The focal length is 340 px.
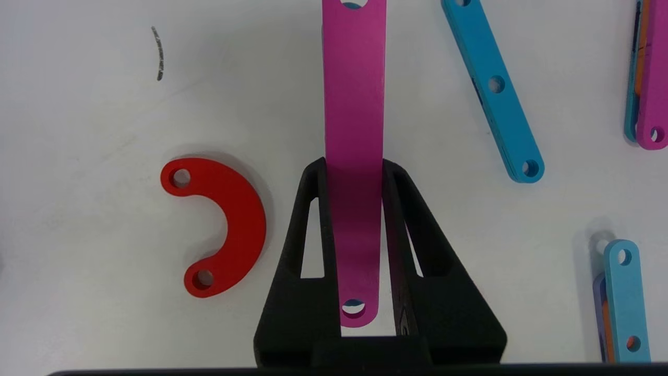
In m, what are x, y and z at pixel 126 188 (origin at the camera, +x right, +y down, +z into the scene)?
(-0.102, 0.002, 0.167)

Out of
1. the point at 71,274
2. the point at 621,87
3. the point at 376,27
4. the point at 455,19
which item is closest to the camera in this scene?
the point at 376,27

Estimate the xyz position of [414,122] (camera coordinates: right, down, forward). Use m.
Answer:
(0.046, -0.035, 0.187)

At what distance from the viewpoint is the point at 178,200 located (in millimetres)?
170

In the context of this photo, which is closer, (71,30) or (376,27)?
(376,27)

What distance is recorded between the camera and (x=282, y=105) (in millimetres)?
178

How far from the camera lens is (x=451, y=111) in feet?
0.623

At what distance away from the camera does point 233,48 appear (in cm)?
17.5

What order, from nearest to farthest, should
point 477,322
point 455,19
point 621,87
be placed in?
point 477,322, point 455,19, point 621,87

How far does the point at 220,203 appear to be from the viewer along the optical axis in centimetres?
16.6

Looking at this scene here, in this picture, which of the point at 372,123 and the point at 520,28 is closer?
the point at 372,123

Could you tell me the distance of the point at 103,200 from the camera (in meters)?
0.165

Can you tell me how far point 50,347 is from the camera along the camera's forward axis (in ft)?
0.529

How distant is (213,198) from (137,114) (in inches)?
2.27

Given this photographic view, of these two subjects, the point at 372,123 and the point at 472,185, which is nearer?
the point at 372,123

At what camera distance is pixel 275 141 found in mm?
177

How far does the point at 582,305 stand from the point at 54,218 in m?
0.291

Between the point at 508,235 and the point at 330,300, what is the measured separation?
0.155m

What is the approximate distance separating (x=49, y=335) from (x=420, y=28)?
248mm

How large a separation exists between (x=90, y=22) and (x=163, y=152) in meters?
0.074

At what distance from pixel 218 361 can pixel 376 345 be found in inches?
5.61

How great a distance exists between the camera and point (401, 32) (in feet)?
0.615

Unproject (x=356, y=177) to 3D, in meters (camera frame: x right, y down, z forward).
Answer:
(0.010, -0.003, 0.123)
